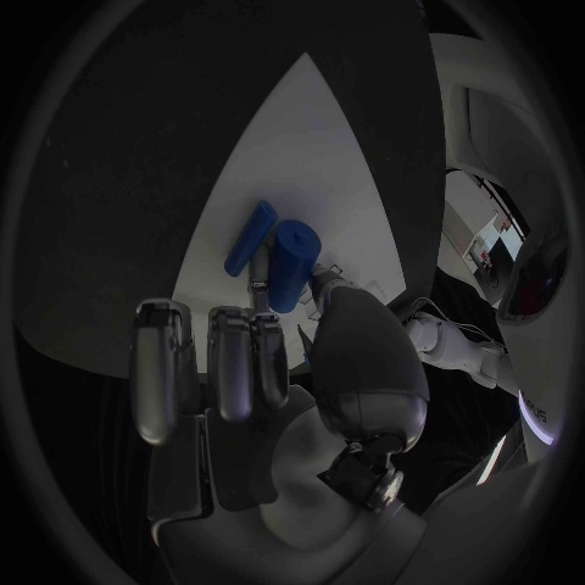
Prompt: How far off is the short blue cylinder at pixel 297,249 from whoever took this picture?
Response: 10.9 centimetres

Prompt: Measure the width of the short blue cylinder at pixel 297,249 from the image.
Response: 3.0 centimetres

